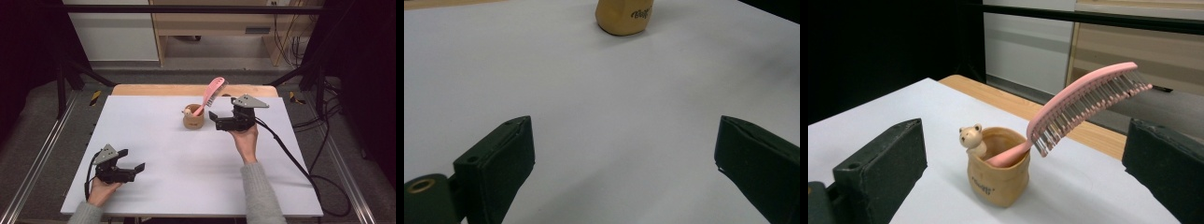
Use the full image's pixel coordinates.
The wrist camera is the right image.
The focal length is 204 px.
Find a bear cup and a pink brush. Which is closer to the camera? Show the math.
Bear cup: at (997, 172), depth ≈ 22.2 cm
Pink brush: at (1084, 105), depth ≈ 17.4 cm
Compare the depths: 17.4 < 22.2
Closer to the camera: pink brush
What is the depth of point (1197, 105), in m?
1.551
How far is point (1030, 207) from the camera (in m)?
0.263
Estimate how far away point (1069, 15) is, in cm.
94.0
